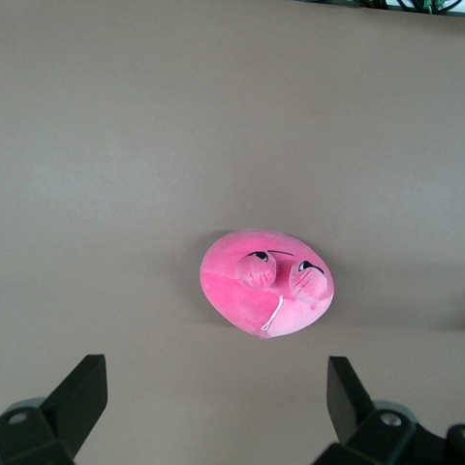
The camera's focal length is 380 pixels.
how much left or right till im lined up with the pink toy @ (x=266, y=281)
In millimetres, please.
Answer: It comes to 40mm to the right.
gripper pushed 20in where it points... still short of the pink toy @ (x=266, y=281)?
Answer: nope
